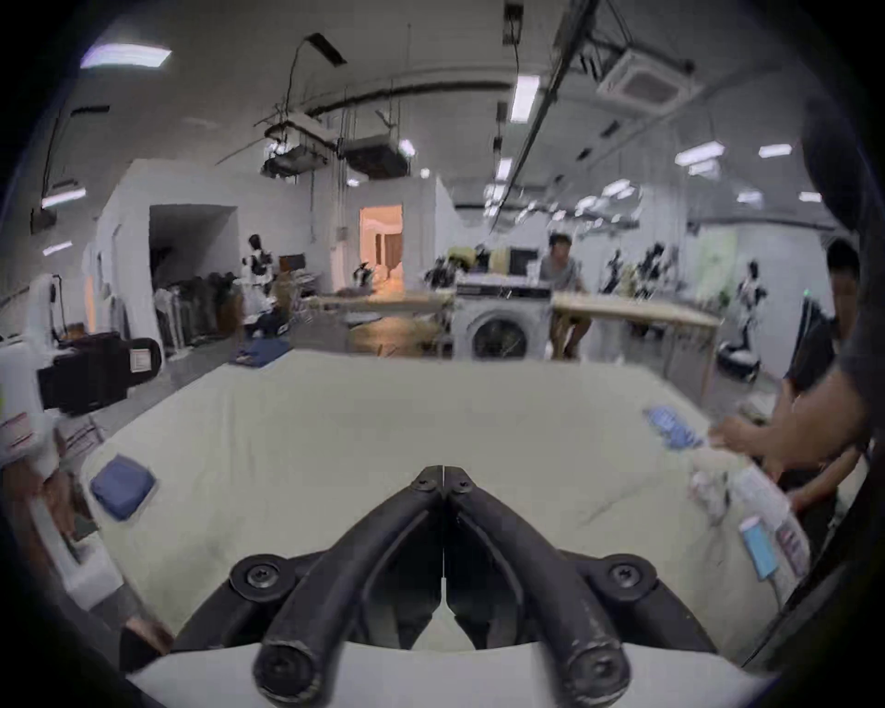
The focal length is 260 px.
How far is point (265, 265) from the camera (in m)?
3.153
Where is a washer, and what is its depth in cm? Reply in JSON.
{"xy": [502, 313], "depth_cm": 149.9}
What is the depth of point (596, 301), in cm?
166.3
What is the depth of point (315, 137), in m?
3.495
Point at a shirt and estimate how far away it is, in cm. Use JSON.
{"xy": [567, 279], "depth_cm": 228.3}
